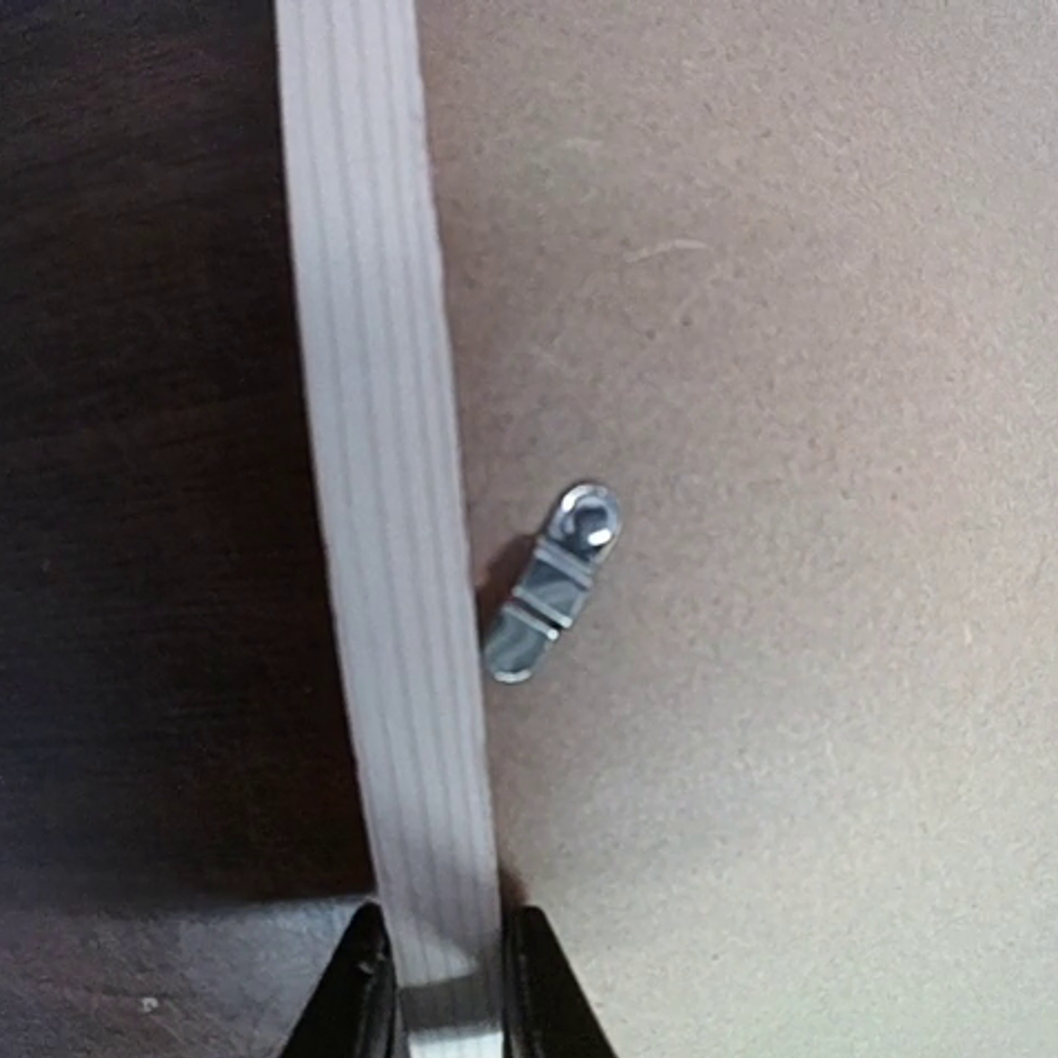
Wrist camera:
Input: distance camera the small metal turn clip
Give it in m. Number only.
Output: 0.09
